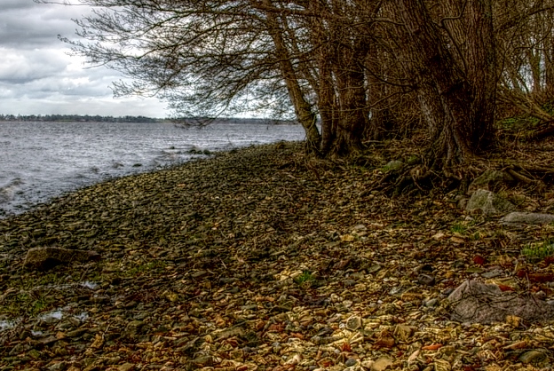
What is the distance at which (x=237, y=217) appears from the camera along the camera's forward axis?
1099 cm

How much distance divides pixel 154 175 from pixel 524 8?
43.3 ft

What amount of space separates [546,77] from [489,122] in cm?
869

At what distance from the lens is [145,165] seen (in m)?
28.4

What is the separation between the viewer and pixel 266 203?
12.1 metres

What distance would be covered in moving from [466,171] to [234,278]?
18.0ft

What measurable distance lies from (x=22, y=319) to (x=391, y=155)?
41.0ft

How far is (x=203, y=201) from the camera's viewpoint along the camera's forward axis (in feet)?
44.0

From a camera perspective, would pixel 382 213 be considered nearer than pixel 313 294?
No

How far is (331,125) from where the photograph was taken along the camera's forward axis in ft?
59.5

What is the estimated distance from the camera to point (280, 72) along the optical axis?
40.3 feet

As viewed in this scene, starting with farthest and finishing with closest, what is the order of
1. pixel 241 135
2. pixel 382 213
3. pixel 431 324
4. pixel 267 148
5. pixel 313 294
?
pixel 241 135 → pixel 267 148 → pixel 382 213 → pixel 313 294 → pixel 431 324

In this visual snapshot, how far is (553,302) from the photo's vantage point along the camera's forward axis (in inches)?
192

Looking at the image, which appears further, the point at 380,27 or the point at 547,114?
the point at 547,114

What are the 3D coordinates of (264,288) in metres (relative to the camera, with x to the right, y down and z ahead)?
(-0.16, 1.19, 6.41)

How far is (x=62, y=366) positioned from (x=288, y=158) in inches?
629

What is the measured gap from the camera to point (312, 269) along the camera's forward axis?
6968mm

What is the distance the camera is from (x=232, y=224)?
10.3 m

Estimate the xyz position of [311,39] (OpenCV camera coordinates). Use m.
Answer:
(0.68, -2.97, 11.34)

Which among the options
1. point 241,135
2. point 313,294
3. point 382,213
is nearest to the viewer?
point 313,294

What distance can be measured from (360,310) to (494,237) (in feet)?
9.10

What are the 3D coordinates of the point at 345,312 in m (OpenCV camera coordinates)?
(0.64, 1.21, 5.40)

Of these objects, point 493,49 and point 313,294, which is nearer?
point 313,294
